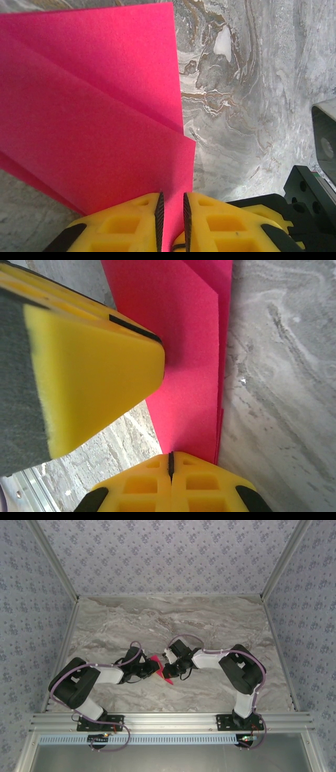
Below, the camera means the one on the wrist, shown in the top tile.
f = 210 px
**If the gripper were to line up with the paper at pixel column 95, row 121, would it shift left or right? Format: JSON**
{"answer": "left"}

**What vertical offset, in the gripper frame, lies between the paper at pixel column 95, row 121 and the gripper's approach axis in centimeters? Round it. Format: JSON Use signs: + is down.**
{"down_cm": -5}

